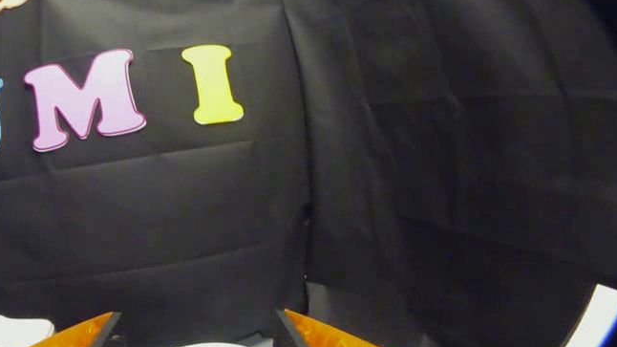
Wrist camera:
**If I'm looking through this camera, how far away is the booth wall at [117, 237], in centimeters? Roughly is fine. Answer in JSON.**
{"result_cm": 77}

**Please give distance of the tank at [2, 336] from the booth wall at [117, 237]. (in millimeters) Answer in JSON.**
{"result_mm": 485}

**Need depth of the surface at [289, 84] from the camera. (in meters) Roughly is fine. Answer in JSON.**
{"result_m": 1.11}

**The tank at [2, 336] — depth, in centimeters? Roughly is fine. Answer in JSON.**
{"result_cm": 33}

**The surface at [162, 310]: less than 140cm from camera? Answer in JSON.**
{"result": true}

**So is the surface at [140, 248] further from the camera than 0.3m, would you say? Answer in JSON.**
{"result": true}

